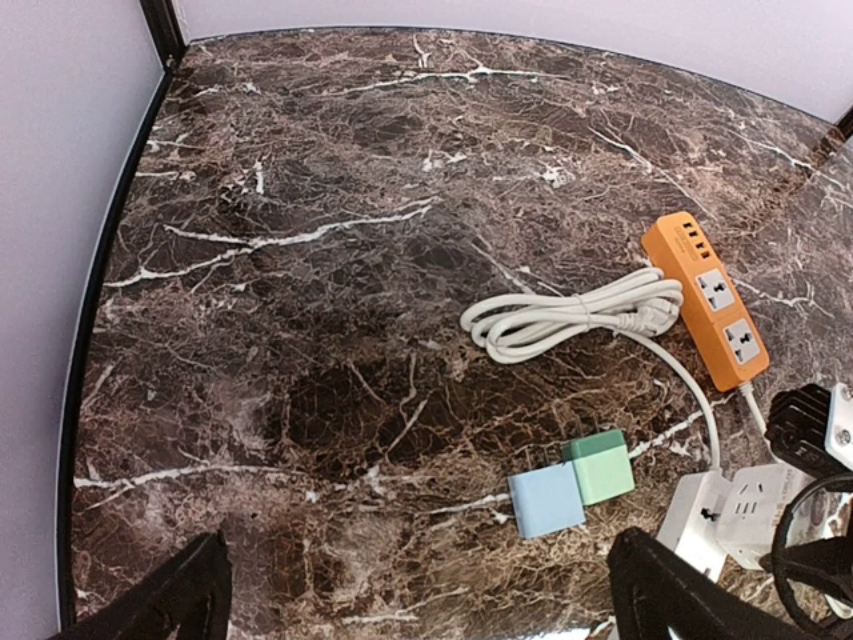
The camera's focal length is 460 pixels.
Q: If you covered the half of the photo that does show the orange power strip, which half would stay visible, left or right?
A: Left.
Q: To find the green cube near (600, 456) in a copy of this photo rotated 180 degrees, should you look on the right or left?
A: Left.
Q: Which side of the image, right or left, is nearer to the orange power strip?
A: Right.
